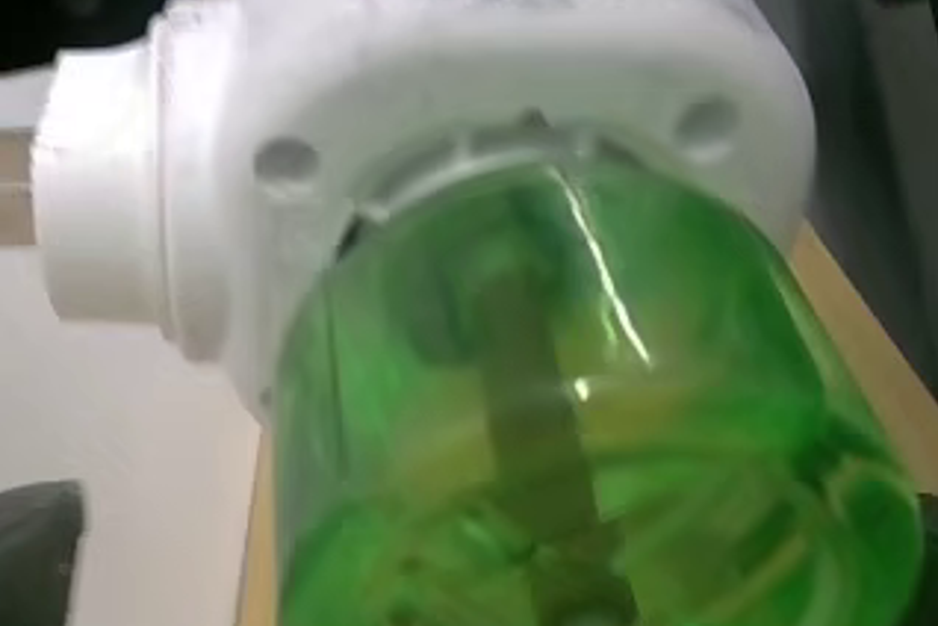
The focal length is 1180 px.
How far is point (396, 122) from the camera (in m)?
0.094
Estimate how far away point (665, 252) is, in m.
0.083
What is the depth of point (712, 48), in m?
0.093
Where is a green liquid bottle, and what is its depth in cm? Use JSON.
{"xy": [659, 465], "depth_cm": 7.5}
